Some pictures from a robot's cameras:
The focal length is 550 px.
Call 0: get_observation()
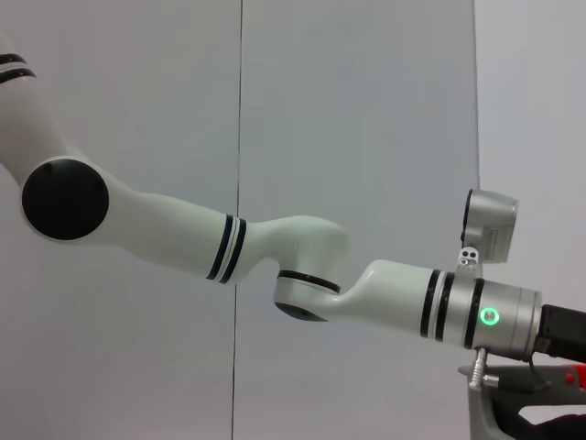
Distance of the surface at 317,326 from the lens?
32.3 inches

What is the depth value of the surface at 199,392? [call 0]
30.1 inches

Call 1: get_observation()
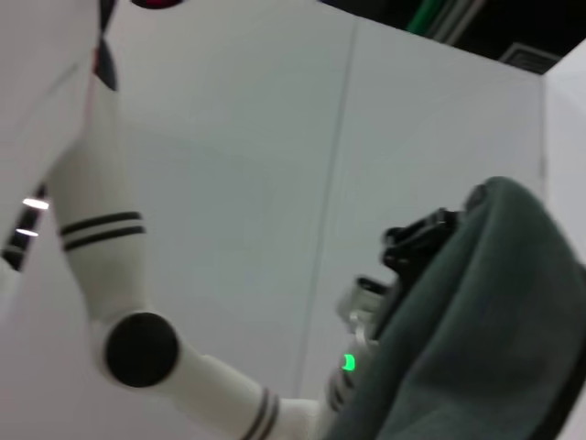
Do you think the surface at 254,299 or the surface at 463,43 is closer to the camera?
the surface at 254,299

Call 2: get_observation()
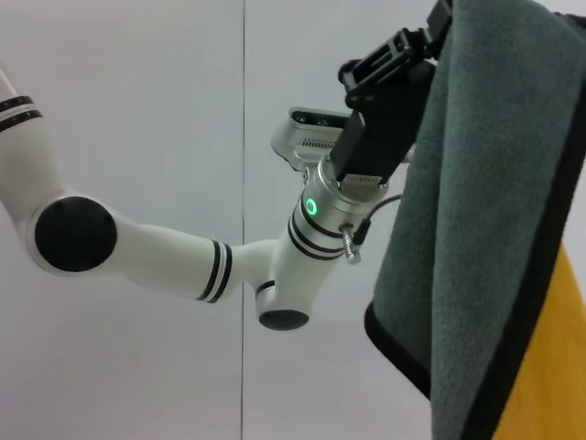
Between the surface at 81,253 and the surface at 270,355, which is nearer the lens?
the surface at 81,253

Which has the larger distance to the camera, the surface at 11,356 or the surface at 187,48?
the surface at 187,48

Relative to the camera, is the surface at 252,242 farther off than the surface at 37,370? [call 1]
yes

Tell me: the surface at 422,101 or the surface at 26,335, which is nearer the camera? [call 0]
the surface at 26,335

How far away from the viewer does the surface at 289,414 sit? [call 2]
30.6 inches

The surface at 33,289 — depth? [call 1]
28.9 inches

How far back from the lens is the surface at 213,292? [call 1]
31.6 inches

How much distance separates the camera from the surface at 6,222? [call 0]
28.1 inches

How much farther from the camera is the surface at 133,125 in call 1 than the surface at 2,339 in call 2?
5.8 inches

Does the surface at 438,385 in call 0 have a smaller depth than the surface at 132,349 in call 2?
no

